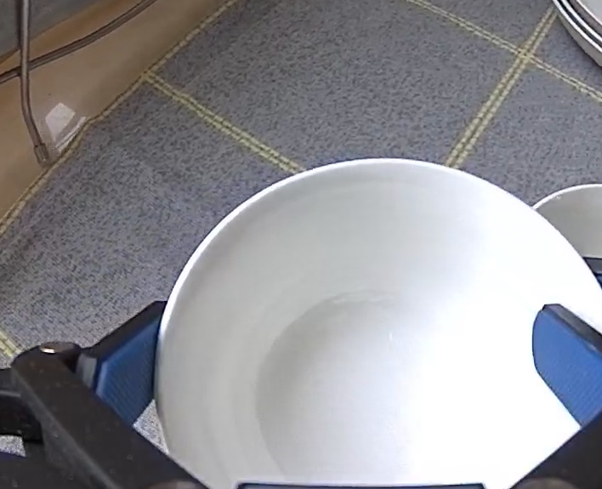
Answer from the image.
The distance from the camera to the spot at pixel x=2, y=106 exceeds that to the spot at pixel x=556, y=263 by 6.7 inches.
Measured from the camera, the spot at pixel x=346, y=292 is 6.4 inches away.
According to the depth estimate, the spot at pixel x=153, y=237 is 11.2 inches from the camera.
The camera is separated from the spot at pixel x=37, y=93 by 12.6 inches.
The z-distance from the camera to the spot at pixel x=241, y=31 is 13.5 inches.
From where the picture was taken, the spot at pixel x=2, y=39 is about 10.0 inches away.
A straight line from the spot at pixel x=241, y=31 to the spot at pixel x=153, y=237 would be 5.4 inches long.
